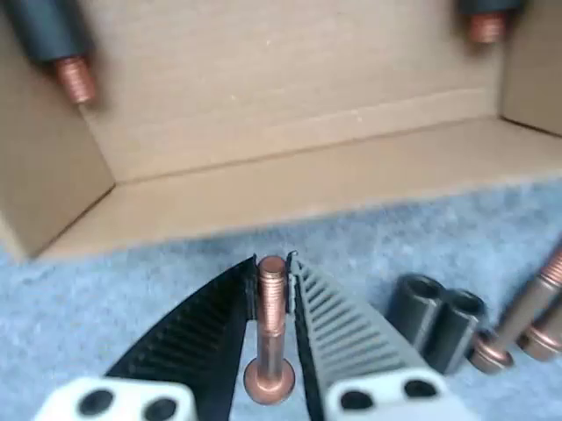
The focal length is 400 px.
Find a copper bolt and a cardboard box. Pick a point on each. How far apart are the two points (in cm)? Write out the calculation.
Copper bolt: pixel (73, 72), depth ≈ 11.4 cm
Cardboard box: pixel (248, 113), depth ≈ 13.0 cm
Difference across the image ≈ 5.0 cm
Depth difference = 13.0 - 11.4 = 1.6 cm
Straight-line distance = sqrt(difference across the image^2 + depth difference^2) = sqrt(5.0^2 + 1.6^2) = 5.2 cm
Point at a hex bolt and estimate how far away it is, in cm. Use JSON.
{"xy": [490, 357], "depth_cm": 16.5}
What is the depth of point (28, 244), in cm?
10.1
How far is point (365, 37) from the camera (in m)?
0.12
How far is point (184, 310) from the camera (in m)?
0.10
